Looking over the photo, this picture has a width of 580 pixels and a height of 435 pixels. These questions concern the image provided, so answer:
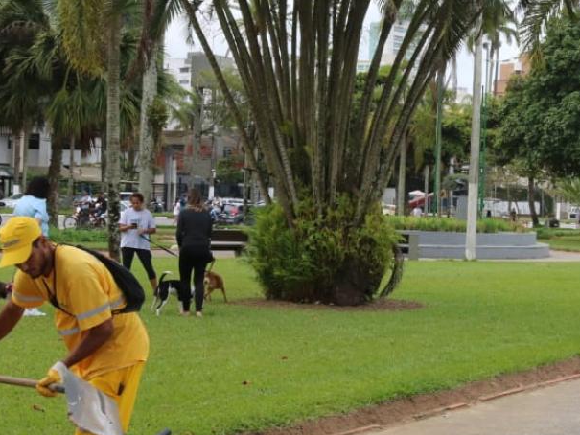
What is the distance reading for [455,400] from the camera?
402 inches

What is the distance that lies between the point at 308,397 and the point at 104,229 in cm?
2859

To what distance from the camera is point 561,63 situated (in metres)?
42.0

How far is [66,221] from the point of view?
43.4 metres

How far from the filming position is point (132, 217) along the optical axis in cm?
1579

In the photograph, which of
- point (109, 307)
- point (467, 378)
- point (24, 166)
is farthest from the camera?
point (24, 166)

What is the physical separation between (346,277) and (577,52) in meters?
27.2

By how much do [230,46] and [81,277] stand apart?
11927 mm

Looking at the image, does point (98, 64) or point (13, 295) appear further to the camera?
point (98, 64)

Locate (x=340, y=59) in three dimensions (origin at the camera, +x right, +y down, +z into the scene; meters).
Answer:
(0.76, -2.36, 16.76)

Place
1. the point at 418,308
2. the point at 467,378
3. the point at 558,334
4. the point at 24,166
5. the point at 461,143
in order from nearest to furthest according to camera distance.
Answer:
the point at 467,378 → the point at 558,334 → the point at 418,308 → the point at 24,166 → the point at 461,143

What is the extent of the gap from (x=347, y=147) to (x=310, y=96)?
1.01 meters

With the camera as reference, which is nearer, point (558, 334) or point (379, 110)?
point (558, 334)

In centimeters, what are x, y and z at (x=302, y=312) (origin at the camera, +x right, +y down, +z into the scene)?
(18, 133, 1572)

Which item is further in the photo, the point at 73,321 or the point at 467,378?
the point at 467,378

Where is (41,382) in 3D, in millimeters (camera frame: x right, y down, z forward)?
(-1113, 750, 5263)

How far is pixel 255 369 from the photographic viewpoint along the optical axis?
10747mm

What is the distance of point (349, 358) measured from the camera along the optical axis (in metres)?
11.6

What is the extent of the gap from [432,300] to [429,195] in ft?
148

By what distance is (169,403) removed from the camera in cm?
898

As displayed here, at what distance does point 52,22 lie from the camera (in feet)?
110

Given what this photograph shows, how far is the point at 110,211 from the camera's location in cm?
2072

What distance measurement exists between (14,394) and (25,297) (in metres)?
3.69
